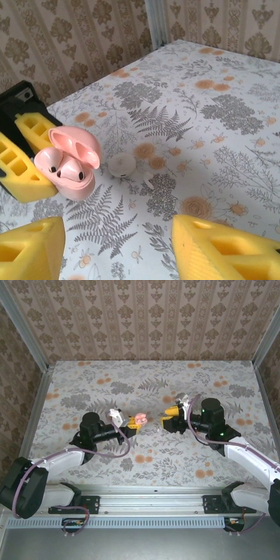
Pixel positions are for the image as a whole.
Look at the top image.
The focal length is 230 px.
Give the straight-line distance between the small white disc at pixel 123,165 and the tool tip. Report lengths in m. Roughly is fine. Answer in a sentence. From the end effector fingertips to the small white disc at pixel 123,165 it is 0.30 metres.
